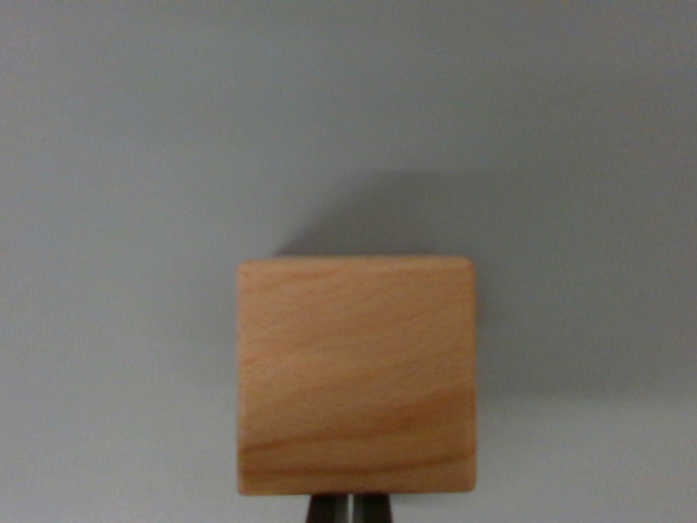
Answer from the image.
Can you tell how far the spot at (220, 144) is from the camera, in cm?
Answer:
16.2 centimeters
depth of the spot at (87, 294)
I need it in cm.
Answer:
16.4 centimeters
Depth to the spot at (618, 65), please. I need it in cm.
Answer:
16.1 centimeters
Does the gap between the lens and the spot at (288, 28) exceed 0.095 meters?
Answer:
yes
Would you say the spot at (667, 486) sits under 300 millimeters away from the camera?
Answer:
yes
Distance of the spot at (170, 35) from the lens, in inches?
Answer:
6.3 inches
